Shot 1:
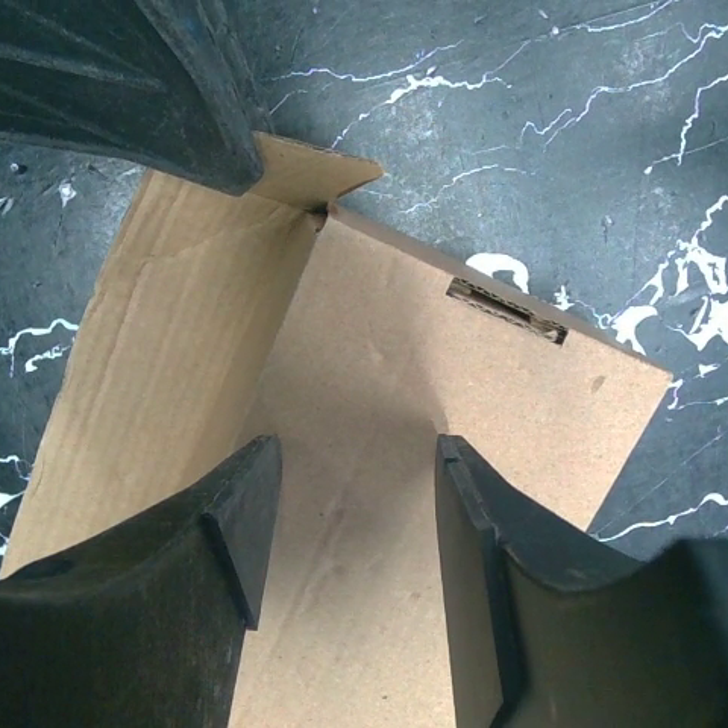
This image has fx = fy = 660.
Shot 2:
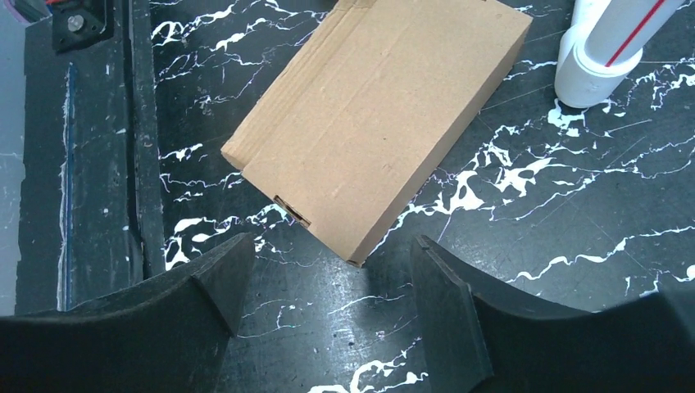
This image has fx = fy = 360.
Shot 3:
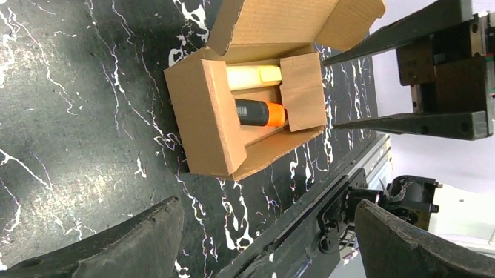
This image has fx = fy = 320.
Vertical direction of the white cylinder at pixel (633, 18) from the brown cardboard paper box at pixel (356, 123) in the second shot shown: up
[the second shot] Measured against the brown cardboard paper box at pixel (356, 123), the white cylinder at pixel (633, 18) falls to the right in the image.
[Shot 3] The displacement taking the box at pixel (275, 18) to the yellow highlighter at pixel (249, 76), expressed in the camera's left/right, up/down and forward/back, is 26 millimeters left, 37 millimeters down and 50 millimeters forward.
